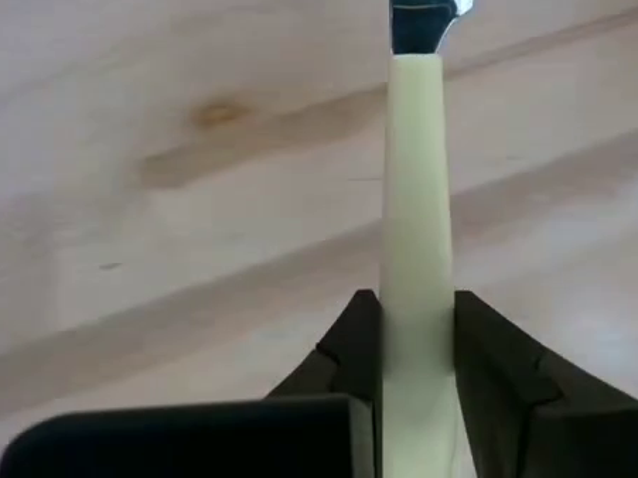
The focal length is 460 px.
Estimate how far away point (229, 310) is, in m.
0.171
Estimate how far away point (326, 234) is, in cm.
16.9
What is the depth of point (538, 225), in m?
0.192
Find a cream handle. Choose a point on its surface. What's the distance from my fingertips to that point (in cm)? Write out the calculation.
Where the fingertips would meet: pixel (417, 308), depth: about 11.0 cm
Cream handle: pixel (416, 267), depth: about 9.1 cm
Forward = object depth - fingertip depth = 9.1 - 11.0 = -1.9 cm
Right of the fingertips: about -0.2 cm
Down from the fingertips: about -1.1 cm
Distance = sqrt(forward^2 + right^2 + down^2) = sqrt((-1.9)^2 + (-0.2)^2 + (-1.1)^2) = 2.2 cm
